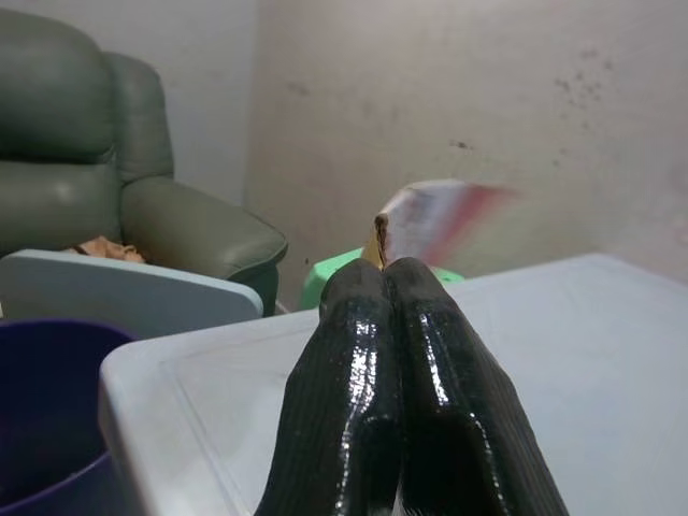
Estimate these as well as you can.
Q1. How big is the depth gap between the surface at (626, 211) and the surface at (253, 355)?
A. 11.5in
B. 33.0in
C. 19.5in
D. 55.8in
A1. C

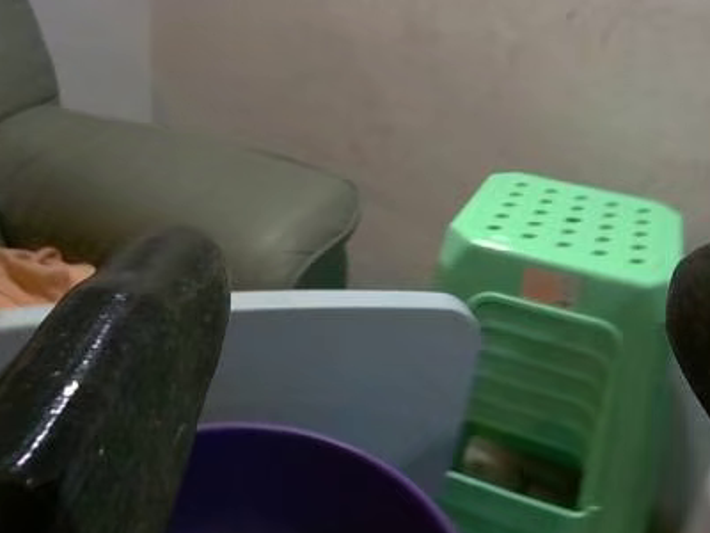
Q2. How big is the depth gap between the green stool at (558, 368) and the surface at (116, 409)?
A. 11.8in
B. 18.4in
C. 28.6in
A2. C

